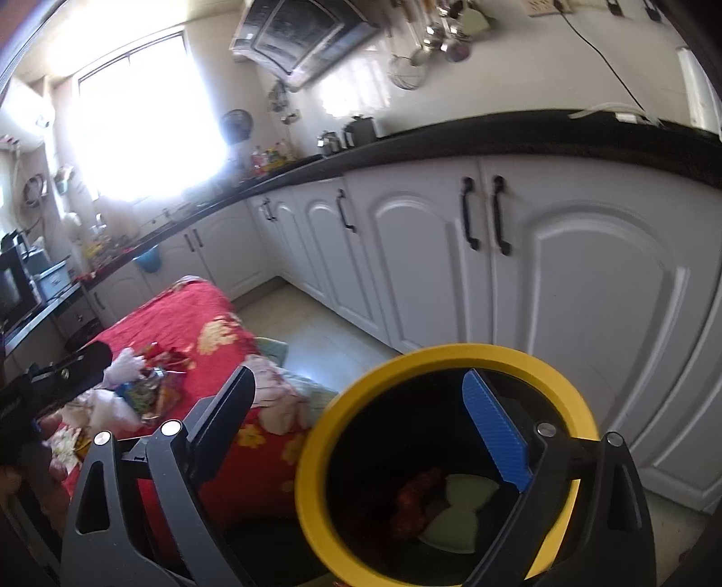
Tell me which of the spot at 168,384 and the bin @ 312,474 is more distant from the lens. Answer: spot at 168,384
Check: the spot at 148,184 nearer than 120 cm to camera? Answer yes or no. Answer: No
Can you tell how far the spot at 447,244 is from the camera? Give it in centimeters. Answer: 51
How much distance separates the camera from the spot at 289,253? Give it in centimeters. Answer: 142
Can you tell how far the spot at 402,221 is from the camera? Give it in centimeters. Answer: 58
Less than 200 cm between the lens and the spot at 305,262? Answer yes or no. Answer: Yes
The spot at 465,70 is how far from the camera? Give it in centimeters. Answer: 68
